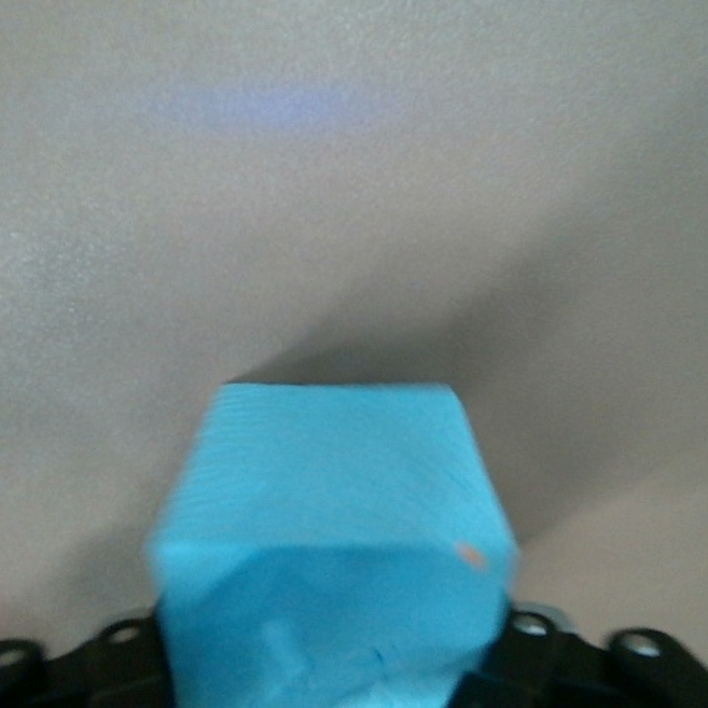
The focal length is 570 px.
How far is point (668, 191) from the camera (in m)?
0.130
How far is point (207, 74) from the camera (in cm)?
11.5
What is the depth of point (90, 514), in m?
0.154
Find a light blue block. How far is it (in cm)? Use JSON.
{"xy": [335, 552], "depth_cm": 9.2}
